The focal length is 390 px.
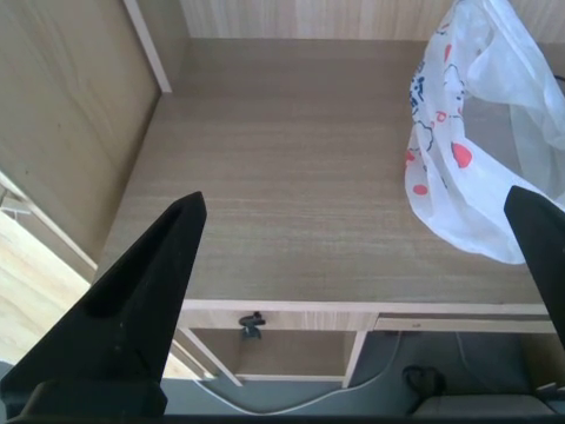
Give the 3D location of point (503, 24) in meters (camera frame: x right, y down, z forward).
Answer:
(0.286, -0.244, 0.485)

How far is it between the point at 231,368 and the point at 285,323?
44.9 centimetres

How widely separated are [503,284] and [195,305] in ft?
1.051

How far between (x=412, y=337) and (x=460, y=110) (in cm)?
82.1

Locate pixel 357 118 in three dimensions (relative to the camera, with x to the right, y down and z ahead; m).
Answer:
(0.105, -0.131, 0.543)

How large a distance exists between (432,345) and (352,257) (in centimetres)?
76.2

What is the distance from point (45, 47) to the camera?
0.376 meters

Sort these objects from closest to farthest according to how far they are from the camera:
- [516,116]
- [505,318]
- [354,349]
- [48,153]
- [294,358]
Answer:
[48,153] → [505,318] → [516,116] → [354,349] → [294,358]

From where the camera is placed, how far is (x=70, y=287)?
1.620ft

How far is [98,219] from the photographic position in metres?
0.466

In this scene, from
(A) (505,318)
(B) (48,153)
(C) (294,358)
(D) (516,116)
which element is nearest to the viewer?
(B) (48,153)

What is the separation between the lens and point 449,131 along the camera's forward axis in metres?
0.381

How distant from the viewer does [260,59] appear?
2.064ft

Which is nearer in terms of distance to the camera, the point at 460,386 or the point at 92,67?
the point at 92,67

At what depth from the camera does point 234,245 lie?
0.434m

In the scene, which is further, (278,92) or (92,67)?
(278,92)

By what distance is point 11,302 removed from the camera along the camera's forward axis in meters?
0.570

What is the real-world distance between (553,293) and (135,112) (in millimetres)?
533

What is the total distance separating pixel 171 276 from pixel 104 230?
16.34 inches

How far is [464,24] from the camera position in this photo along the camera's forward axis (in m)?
0.432

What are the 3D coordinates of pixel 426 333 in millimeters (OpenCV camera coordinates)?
(400, 340, 1050)

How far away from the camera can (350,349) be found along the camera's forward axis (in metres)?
0.716

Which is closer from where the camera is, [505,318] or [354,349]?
[505,318]
